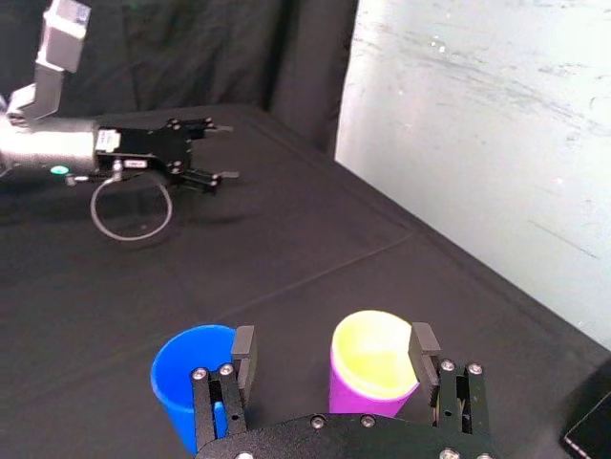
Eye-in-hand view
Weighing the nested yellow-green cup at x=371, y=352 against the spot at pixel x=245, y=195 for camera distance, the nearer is the nested yellow-green cup at x=371, y=352.
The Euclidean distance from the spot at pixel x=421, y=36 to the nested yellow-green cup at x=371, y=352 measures 75.5 cm.
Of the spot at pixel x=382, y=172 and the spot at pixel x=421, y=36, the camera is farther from the spot at pixel x=382, y=172.
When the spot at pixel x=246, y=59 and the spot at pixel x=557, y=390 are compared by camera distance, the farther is the spot at pixel x=246, y=59.
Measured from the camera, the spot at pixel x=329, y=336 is 37.0 cm away.
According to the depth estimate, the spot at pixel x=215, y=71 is 82.0 cm from the camera.
